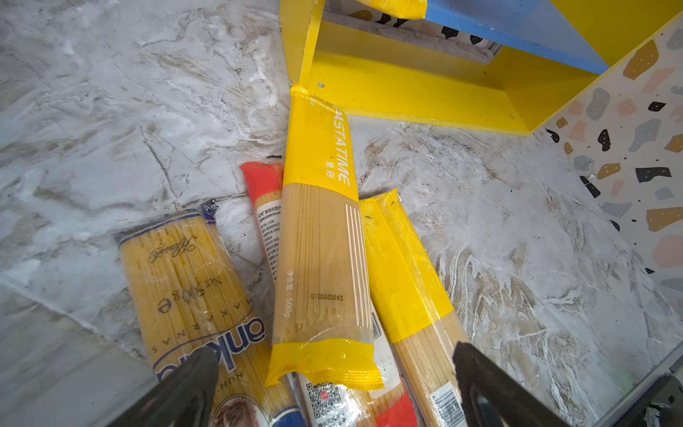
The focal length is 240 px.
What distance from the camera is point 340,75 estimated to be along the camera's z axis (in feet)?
1.245

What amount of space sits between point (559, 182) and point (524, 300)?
307 mm

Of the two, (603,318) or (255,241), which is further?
(603,318)

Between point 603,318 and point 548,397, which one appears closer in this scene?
point 548,397

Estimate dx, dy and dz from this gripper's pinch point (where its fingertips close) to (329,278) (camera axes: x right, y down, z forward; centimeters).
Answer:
(-0.6, -1.1, 9.8)

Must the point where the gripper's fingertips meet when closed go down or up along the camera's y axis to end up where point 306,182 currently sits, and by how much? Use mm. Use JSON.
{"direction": "up", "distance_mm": 89}

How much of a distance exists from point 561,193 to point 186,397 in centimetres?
63.2

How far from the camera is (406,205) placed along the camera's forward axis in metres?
0.327

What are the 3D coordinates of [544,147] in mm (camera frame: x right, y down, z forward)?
(451, -159, 525)

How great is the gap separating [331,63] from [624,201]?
66.7cm

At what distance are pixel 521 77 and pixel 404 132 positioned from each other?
34.6 centimetres

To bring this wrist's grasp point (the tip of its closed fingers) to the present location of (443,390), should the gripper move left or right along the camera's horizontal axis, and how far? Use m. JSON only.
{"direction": "right", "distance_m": 0.097}

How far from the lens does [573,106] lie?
1.874ft

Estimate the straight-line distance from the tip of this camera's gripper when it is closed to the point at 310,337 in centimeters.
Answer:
7.9

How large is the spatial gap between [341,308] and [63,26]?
422mm

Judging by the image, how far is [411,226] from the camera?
0.924 ft

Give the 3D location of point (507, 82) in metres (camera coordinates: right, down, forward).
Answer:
(0.382, -0.301, 0.542)

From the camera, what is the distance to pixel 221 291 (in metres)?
0.189

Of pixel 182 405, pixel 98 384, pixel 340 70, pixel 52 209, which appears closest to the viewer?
pixel 182 405

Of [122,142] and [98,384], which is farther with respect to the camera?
[122,142]

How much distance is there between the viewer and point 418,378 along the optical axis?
22.0 centimetres

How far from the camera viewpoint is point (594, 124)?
0.543m

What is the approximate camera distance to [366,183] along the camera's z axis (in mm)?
321

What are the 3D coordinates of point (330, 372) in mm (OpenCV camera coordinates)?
(-5, 96, 168)

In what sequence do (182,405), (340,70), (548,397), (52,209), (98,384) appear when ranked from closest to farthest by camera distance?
(182,405), (98,384), (52,209), (548,397), (340,70)

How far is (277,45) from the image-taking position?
0.379 metres

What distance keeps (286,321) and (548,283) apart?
1.288 feet
